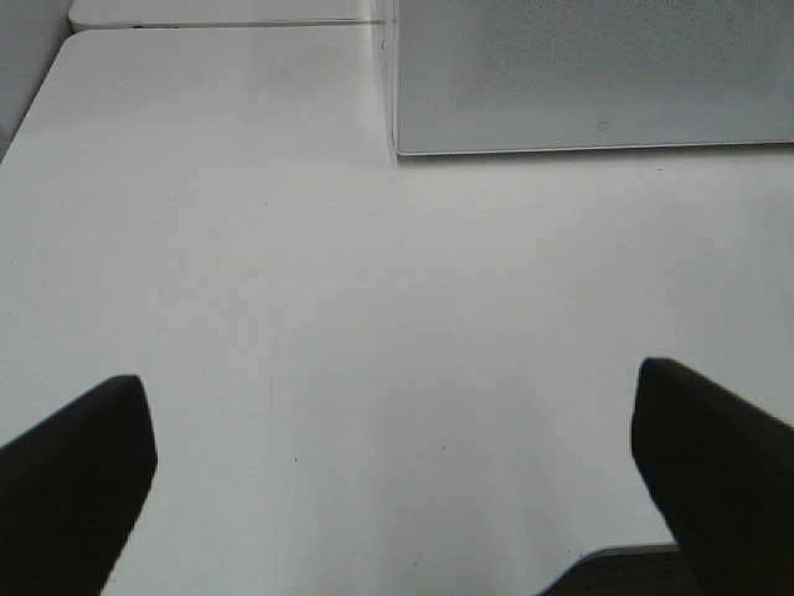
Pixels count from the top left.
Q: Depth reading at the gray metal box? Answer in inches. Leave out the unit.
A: 19.2
